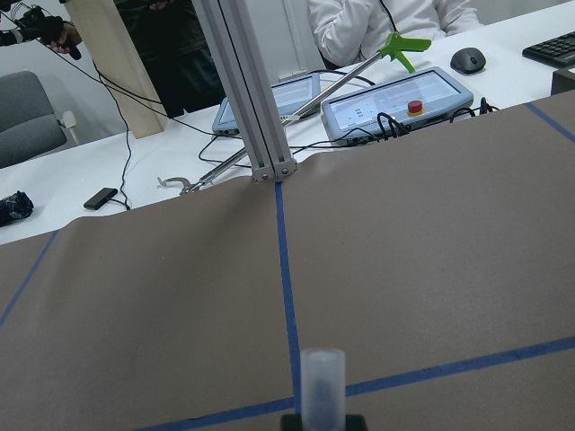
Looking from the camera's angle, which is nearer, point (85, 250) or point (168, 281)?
point (168, 281)

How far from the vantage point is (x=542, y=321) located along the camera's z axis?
35.7cm

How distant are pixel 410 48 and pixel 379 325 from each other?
90.2 centimetres

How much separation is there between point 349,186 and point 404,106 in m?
0.403

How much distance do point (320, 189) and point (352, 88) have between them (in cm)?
58.5

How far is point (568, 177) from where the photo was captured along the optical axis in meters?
0.486

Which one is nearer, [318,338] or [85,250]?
[318,338]

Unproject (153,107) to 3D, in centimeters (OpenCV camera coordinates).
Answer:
(-39.7, -31.5, 122.2)

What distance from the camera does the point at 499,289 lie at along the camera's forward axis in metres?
0.394

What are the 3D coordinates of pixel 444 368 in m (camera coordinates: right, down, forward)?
(0.132, 0.130, 0.348)

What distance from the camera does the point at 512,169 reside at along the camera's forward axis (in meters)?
0.525

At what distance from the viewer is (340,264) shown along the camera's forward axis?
0.475 m

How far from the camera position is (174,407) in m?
0.388

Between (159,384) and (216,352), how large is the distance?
0.063 m

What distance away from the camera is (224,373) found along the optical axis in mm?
403

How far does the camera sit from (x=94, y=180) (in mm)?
1109

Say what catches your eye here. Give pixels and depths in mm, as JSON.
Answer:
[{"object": "seated person", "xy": [377, 23], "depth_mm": 1441}, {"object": "aluminium post", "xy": [247, 99], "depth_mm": 582}]

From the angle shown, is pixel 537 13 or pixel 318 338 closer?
pixel 318 338
